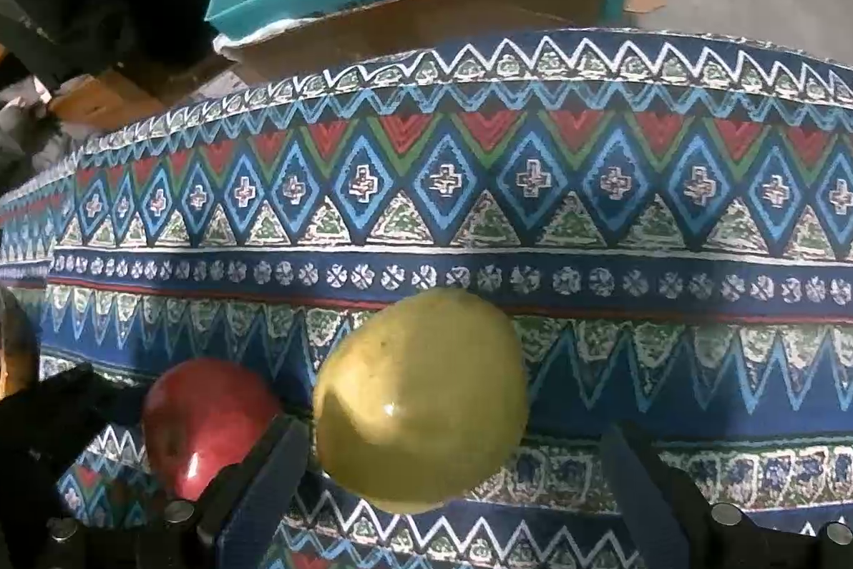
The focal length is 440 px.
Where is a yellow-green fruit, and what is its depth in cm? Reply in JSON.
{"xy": [422, 395], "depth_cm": 12.2}
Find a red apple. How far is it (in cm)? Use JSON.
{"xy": [207, 411], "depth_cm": 14.9}
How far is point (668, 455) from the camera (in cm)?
15.5
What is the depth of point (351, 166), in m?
0.187
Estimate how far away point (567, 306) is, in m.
0.172
